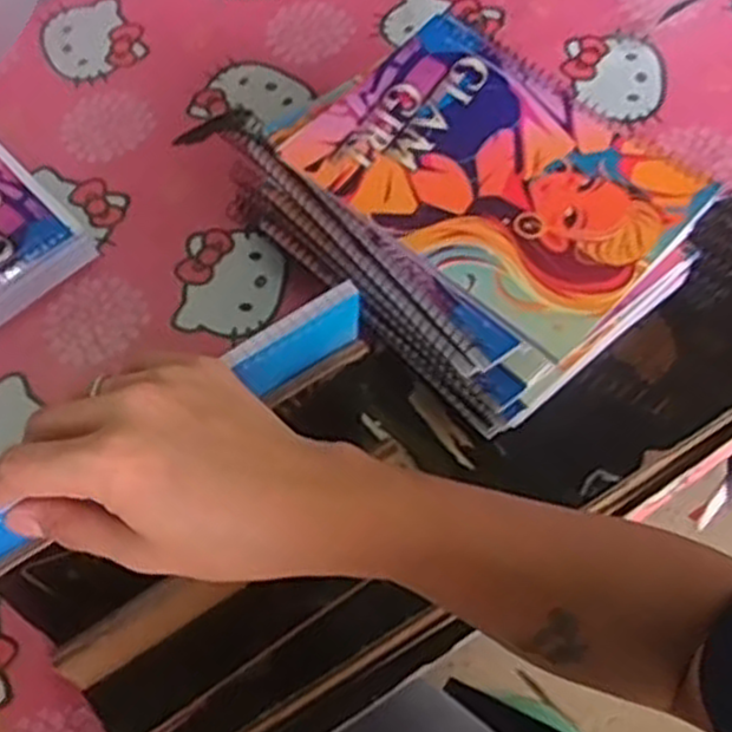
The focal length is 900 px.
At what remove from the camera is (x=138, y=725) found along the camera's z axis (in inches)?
17.25

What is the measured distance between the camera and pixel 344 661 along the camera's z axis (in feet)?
1.546

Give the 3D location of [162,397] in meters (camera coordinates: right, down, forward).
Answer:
(-0.074, 0.011, 0.323)

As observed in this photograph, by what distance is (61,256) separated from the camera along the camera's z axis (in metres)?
0.559

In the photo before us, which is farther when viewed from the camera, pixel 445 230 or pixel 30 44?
pixel 30 44

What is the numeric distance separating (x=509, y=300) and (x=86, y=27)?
42.0 centimetres

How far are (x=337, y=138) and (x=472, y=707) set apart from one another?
17.05 inches

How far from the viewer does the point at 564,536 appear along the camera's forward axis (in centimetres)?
39.5

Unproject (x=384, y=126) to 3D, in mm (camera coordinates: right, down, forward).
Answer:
(9, -137, 532)

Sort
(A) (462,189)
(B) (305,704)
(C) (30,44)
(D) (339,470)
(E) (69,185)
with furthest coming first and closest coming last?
(C) (30,44) → (E) (69,185) → (A) (462,189) → (B) (305,704) → (D) (339,470)

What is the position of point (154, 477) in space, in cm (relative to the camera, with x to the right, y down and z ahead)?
(-7.4, 3.9, 30.8)

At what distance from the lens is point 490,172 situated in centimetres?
52.1

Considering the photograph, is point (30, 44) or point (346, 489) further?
point (30, 44)

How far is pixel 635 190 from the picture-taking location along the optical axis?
52.0 centimetres

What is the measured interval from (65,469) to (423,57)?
36.4cm

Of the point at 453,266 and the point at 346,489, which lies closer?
the point at 346,489

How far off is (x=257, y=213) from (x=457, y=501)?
0.854 feet

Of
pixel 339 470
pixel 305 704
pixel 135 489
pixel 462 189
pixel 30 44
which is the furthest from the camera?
pixel 30 44

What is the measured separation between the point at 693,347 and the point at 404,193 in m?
0.210

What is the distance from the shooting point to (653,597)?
400mm

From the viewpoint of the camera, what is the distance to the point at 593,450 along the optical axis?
0.540 m

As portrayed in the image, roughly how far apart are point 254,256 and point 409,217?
0.131 metres

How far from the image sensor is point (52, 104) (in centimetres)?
64.9
